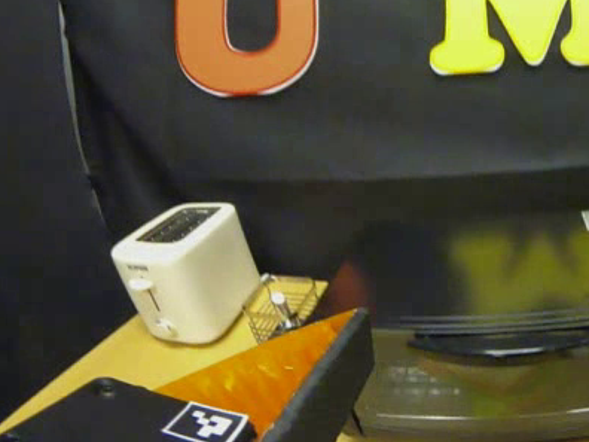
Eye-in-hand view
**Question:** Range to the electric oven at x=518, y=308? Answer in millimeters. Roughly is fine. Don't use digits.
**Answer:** Two hundred eighty-seven millimetres

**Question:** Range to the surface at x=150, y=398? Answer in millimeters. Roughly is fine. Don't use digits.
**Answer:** One hundred millimetres

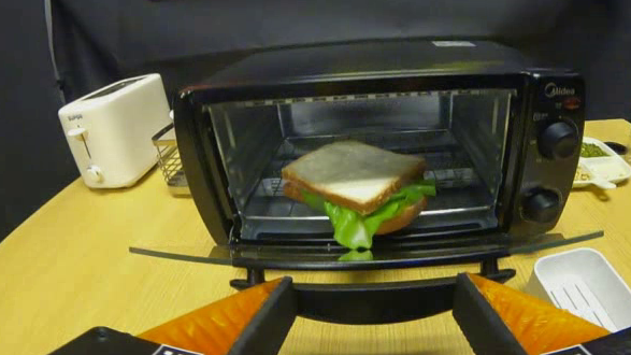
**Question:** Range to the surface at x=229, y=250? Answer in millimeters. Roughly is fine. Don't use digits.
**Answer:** Three hundred sixteen millimetres

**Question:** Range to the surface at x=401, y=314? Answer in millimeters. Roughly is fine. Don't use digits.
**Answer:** One hundred forty-three millimetres

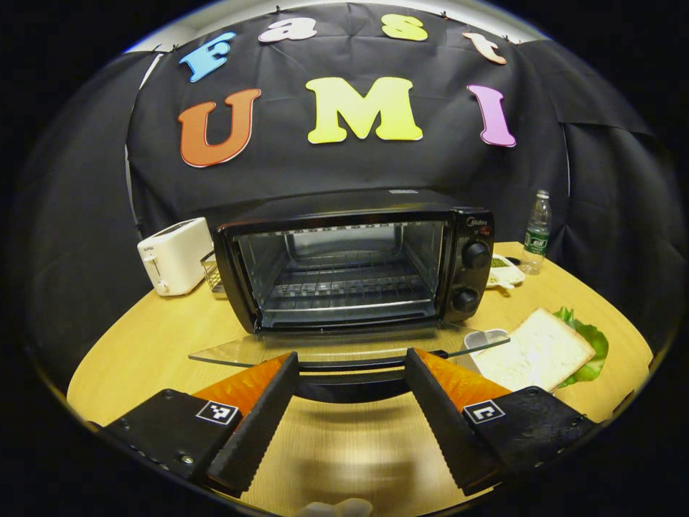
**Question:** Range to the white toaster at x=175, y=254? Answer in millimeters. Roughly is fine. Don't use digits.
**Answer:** Three hundred ninety-four millimetres

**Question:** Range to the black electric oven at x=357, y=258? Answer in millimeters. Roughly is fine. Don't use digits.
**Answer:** Four hundred forty-seven millimetres

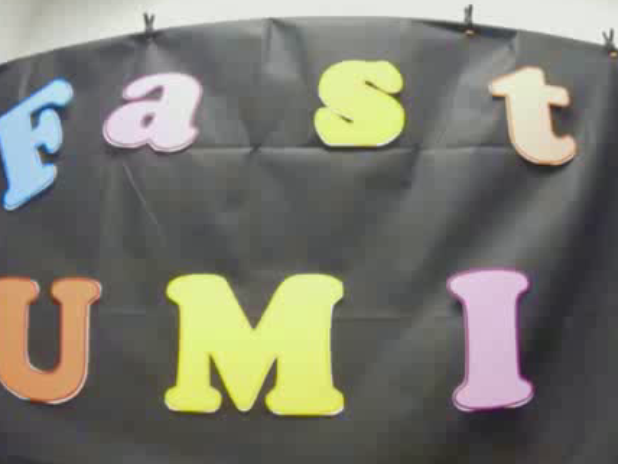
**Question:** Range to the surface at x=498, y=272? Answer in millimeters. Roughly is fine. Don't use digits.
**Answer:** Eight hundred eighteen millimetres

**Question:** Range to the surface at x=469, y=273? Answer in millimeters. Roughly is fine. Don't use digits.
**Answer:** Eight hundred twenty-six millimetres

